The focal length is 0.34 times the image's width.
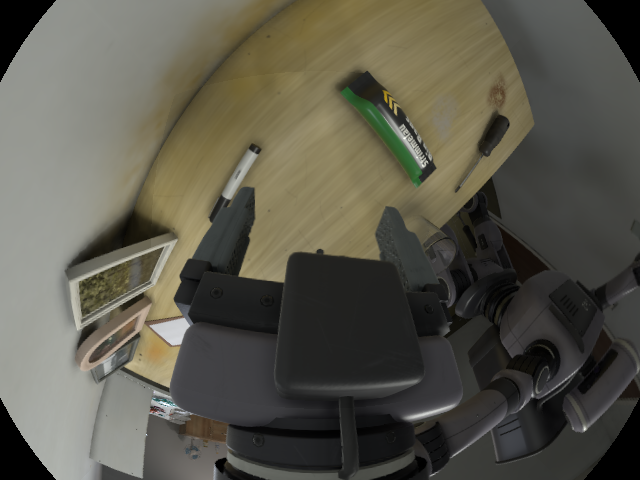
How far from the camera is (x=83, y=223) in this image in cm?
13.2

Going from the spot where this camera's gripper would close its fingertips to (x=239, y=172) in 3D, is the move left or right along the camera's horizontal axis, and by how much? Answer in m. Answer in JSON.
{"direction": "left", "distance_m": 0.110}

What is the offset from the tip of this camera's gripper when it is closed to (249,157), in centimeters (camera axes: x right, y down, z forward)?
(-9.4, -8.9, 10.6)

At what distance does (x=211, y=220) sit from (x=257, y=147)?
13.1 cm

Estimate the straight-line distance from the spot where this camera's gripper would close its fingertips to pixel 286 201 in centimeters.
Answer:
17.8

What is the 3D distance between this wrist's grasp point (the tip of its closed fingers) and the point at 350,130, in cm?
18.9

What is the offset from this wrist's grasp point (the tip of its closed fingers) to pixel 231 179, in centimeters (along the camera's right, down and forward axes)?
(-12.3, -6.4, 11.9)

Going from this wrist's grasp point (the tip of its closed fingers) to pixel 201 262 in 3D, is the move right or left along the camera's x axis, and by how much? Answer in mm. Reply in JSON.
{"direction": "left", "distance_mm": 51}

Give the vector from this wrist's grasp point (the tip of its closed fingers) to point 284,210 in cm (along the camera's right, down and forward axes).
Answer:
(-5.5, -2.5, 17.4)

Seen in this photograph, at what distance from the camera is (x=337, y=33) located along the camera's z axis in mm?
196

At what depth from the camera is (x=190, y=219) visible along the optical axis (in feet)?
1.014

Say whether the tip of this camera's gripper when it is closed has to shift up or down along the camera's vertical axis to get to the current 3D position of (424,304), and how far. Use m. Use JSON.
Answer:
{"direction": "down", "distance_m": 0.047}

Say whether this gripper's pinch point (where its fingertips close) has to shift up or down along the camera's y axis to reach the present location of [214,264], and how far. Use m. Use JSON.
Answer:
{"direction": "down", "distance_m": 0.032}

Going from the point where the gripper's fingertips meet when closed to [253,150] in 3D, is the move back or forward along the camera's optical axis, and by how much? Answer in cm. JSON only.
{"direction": "forward", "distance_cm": 10.2}

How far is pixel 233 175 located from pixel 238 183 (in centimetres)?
1.4

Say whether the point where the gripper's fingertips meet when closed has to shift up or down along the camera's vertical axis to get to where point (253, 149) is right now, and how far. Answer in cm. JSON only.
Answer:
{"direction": "up", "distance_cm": 9.9}

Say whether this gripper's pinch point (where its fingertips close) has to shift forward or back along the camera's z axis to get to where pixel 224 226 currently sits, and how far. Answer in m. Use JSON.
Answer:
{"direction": "back", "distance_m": 0.052}

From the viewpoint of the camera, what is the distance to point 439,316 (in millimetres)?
72

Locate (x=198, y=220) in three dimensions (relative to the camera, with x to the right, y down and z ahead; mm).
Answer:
(-199, -32, 313)
